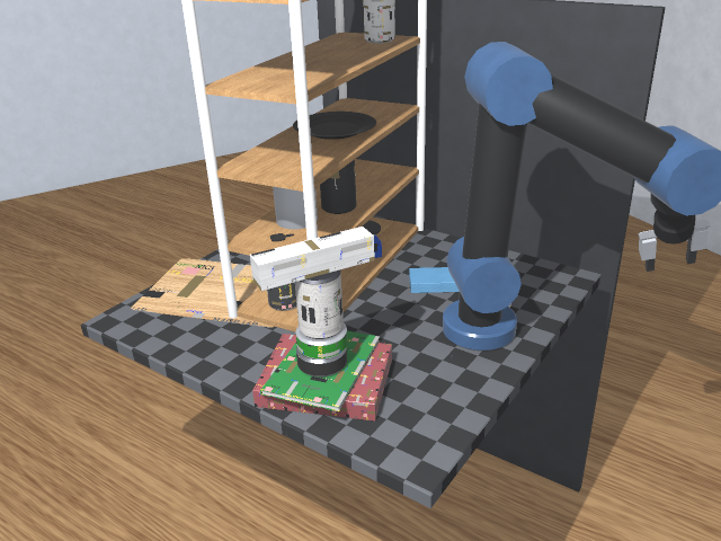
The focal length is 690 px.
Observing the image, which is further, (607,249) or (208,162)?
(607,249)

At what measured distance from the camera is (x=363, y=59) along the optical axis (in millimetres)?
1313

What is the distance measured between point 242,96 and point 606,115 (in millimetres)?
579

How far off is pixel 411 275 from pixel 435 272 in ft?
0.174

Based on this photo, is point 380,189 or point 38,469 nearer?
point 380,189

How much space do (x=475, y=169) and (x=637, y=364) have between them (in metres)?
1.571

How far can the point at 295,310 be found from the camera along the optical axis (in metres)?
1.381

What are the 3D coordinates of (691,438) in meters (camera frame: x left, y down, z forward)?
(-1.006, 0.513, 2.089)

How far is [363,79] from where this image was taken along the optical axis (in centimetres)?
175.5

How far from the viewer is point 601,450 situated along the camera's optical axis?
6.758 ft

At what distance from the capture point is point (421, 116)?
1562 millimetres

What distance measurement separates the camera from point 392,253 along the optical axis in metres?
1.583

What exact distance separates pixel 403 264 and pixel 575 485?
2.853 ft

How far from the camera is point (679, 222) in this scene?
1.141 m

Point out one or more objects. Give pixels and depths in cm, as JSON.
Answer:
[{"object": "plate", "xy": [338, 124], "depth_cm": 144.2}, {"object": "box", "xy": [311, 258], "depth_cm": 105.0}, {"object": "can", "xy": [320, 306], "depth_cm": 107.7}]

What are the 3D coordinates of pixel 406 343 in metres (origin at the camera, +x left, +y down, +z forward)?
(-0.086, 0.137, 1.293)

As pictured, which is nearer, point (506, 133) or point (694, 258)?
point (506, 133)

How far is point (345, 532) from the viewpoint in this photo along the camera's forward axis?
5.996 ft
